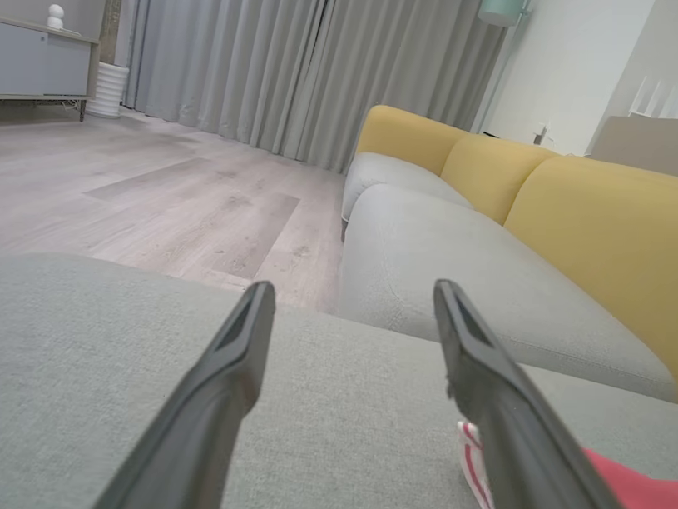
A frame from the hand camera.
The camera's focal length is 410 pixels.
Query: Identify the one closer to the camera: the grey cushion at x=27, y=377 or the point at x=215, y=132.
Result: grey cushion at x=27, y=377
